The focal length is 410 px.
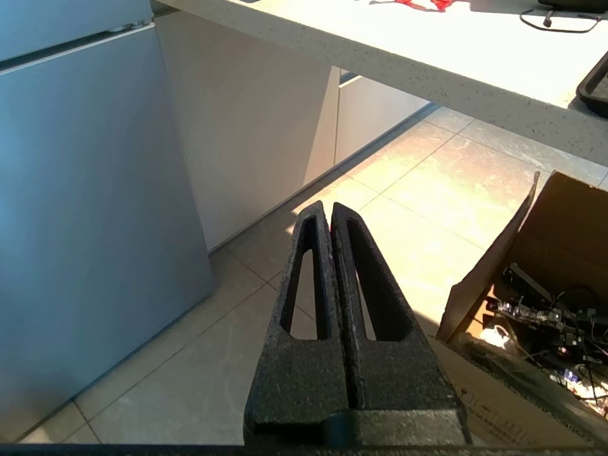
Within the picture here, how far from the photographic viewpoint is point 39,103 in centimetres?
62.6

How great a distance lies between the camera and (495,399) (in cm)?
75.8

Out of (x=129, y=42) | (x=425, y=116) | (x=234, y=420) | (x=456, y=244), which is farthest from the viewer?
(x=425, y=116)

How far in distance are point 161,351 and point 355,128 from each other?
0.977m

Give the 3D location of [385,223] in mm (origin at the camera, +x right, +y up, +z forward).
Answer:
(276, 15, 1429)

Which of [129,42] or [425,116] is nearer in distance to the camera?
[129,42]

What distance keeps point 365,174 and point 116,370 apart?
3.614 feet

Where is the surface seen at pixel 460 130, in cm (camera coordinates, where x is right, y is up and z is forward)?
(68.9, 43.1, 183.3)

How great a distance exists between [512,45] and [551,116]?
0.144 metres

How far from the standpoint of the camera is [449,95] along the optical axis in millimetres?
451

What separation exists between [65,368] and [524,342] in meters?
1.136

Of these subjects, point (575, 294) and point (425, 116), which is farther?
point (425, 116)

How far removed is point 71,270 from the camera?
2.660ft

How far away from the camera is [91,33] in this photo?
2.086ft

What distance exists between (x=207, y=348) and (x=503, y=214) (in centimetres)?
108.6

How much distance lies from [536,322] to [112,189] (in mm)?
1002

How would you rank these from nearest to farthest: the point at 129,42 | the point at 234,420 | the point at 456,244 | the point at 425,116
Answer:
the point at 129,42 → the point at 234,420 → the point at 456,244 → the point at 425,116

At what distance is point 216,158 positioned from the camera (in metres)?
1.060

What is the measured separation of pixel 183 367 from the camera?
1.069 m

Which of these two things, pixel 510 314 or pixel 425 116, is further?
pixel 425 116

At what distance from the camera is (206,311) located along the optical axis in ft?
3.901

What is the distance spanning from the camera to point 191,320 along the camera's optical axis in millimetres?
1169

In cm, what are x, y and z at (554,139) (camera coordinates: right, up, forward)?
(24.1, 8.6, 40.0)
